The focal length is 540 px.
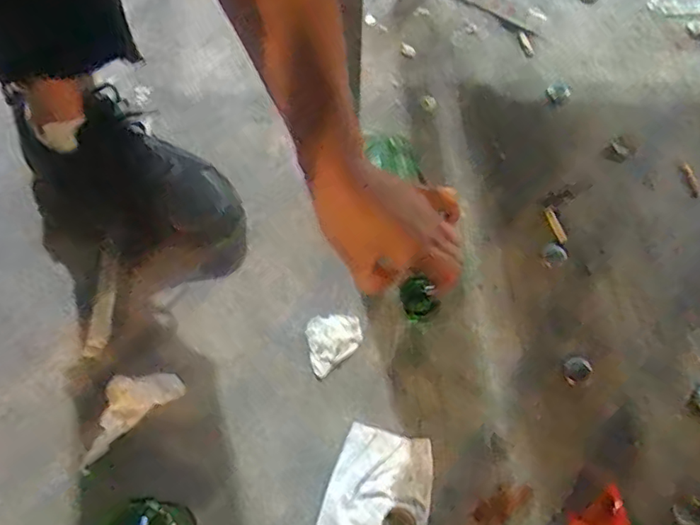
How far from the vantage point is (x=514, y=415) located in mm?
473

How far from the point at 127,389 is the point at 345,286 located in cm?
21.6

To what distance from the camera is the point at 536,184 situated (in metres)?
0.60

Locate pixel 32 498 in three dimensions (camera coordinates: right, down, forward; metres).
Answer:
(-0.257, 0.192, 0.458)

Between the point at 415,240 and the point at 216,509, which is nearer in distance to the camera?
the point at 415,240

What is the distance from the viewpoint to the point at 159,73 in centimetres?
70.3

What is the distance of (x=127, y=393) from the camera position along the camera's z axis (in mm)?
487

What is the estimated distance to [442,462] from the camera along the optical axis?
454mm

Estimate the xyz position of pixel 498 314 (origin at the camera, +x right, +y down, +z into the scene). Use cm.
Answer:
(14.8, 5.2, 52.3)

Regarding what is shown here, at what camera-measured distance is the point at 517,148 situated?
0.63 meters

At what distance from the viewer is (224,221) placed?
553 mm

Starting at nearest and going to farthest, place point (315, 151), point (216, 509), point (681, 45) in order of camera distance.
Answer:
point (315, 151)
point (216, 509)
point (681, 45)

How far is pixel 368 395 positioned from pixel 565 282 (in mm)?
236

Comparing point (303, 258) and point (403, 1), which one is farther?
point (403, 1)

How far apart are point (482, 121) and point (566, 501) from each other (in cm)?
42.9

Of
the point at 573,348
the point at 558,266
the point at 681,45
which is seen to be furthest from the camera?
the point at 681,45

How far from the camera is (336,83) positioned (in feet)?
1.14

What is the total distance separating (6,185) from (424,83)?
0.49 meters

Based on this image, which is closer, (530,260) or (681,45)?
(530,260)

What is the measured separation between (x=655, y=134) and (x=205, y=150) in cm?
58.4

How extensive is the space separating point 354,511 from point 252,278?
9.63 inches

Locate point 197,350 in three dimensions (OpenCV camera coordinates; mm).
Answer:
(-143, 83, 518)

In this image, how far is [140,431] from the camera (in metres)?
0.47
